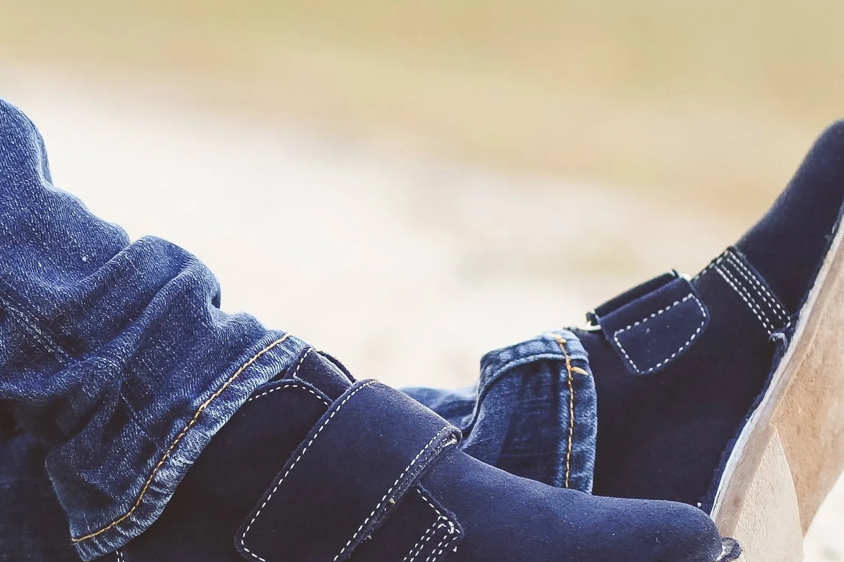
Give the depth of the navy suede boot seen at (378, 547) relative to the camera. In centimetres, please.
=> approximately 76.3 centimetres
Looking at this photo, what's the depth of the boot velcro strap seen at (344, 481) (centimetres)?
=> approximately 75.8 centimetres
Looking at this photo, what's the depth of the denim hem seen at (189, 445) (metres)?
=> approximately 0.751 metres
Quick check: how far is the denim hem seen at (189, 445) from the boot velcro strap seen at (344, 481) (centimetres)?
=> approximately 4.8 centimetres
